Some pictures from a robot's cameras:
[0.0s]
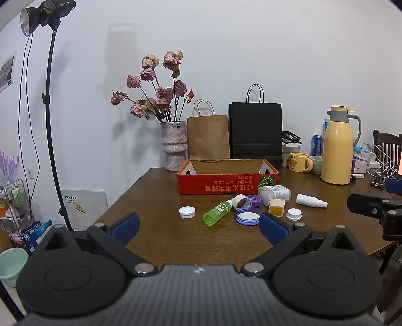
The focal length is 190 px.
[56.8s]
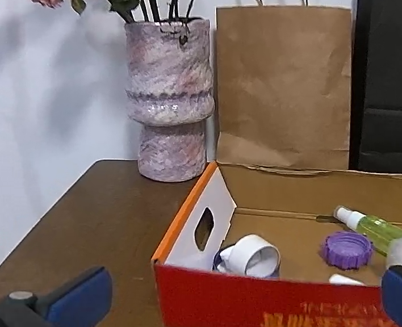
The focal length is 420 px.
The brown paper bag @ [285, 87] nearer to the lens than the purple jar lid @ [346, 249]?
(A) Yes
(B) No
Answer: B
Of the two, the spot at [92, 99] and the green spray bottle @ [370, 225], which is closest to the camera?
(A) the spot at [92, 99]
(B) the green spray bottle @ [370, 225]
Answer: B
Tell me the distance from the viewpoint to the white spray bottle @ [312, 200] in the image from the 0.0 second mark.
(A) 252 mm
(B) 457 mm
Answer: B
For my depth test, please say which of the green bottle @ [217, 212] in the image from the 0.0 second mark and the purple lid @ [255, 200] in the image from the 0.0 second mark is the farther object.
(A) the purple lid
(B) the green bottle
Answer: A
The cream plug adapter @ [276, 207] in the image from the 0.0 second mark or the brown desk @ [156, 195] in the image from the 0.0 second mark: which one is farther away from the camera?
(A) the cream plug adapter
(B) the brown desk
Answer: B
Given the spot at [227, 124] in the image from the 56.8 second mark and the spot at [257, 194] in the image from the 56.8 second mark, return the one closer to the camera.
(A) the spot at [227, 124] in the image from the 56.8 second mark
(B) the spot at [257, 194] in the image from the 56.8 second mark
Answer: B
